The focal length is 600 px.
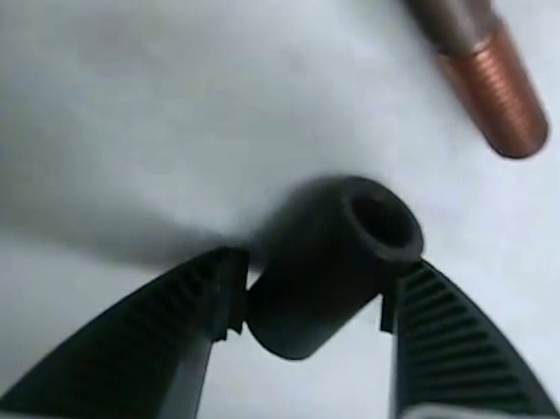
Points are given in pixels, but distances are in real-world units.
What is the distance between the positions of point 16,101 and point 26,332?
68 mm

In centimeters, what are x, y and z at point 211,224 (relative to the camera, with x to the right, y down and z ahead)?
(-1.6, 0.3, 13.9)

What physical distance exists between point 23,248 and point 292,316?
0.203 feet

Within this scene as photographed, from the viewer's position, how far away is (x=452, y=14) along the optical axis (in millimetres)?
104

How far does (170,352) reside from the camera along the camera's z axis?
0.322 feet

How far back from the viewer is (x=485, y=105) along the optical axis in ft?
0.386

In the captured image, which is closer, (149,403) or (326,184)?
(149,403)

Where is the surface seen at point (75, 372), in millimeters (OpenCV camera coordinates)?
(-30, 24, 93)

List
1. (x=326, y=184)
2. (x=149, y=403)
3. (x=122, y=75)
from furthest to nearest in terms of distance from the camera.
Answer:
(x=326, y=184) > (x=122, y=75) > (x=149, y=403)

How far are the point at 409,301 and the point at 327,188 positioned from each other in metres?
0.035

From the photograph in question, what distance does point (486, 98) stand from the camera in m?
0.116

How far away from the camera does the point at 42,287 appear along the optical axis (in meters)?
0.145

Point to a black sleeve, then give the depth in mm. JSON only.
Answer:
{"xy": [335, 250], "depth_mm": 121}

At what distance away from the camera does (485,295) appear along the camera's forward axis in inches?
6.47

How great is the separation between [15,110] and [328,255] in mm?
67

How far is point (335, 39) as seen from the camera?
11.2 centimetres

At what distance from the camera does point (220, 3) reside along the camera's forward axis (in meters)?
0.104
